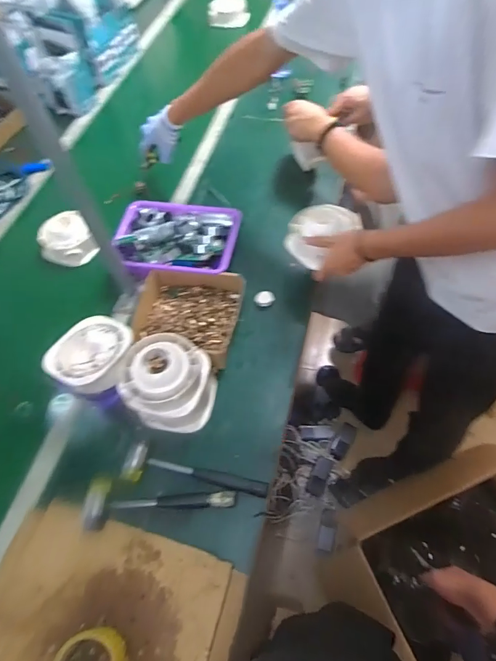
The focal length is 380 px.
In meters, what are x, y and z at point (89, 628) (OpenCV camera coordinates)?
(-0.231, 0.435, 0.539)

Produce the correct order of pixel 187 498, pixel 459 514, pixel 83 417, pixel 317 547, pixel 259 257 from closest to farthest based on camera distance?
pixel 187 498, pixel 83 417, pixel 259 257, pixel 459 514, pixel 317 547

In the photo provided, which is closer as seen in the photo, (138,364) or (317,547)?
(138,364)

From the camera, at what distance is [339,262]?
735mm

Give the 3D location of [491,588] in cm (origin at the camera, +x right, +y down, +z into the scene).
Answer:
(33.8, 35.7, 49.9)

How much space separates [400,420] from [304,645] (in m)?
0.888

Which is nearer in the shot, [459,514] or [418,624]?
[418,624]

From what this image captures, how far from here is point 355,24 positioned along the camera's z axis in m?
0.611

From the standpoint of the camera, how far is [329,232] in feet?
2.466

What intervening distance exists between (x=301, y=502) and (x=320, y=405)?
0.367 meters

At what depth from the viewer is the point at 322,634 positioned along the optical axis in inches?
22.12

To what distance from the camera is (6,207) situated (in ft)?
3.673

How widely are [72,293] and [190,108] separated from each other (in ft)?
2.078

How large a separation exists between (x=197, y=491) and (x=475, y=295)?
576mm

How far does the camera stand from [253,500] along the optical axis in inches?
25.41

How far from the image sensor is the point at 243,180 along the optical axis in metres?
1.089

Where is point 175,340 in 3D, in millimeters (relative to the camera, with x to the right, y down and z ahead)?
(-127, 20, 680)

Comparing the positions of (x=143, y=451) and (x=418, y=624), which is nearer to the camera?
(x=143, y=451)

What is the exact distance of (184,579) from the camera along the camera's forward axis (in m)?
0.580

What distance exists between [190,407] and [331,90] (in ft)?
4.062

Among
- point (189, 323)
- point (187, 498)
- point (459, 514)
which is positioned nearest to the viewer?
point (187, 498)

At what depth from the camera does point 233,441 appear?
0.703m

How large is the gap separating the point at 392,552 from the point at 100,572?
86.8cm
